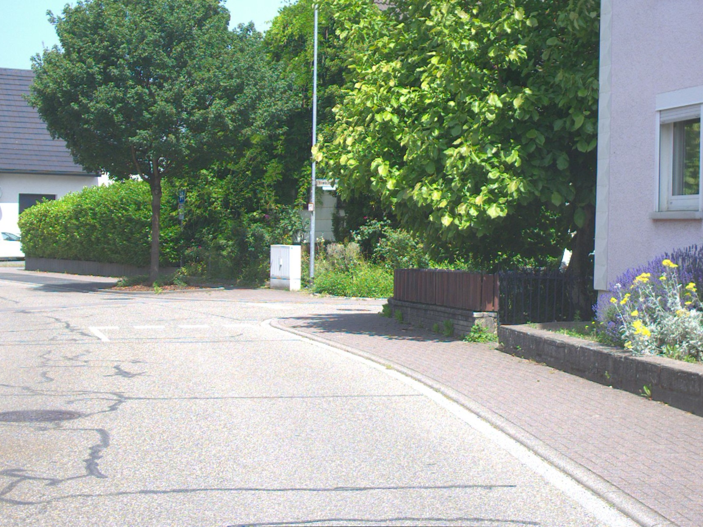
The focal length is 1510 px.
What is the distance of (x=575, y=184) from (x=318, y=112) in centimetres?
2355

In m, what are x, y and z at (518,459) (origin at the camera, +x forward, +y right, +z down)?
(10.68, 1.19, 1.38)

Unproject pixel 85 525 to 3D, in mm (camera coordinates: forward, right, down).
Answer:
(8112, -1431, 1398)

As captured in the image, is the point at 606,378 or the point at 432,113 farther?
the point at 432,113

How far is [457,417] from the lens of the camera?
13038mm

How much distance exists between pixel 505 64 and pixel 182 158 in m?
19.3

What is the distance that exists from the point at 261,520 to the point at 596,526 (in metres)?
1.84

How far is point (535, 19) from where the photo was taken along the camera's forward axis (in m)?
19.1

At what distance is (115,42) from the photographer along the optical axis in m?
36.5

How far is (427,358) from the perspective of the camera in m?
18.7

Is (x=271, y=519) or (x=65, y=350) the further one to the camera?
(x=65, y=350)

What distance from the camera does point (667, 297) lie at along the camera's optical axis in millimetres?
14646

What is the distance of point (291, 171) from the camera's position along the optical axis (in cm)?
4367

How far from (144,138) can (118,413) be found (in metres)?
24.1

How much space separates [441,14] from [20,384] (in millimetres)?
9294

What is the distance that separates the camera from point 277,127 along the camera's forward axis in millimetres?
37193

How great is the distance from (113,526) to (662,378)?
6.51 m

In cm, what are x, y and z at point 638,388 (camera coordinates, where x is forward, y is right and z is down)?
(1394, 266, 115)

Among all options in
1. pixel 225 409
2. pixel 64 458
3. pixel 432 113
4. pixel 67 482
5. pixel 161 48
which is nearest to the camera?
pixel 67 482

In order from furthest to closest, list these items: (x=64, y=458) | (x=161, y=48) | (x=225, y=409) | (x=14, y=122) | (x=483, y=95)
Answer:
1. (x=14, y=122)
2. (x=161, y=48)
3. (x=483, y=95)
4. (x=225, y=409)
5. (x=64, y=458)

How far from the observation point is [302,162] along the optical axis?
4393 cm

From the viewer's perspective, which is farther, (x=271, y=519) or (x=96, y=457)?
(x=96, y=457)

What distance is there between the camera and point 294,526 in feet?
26.7
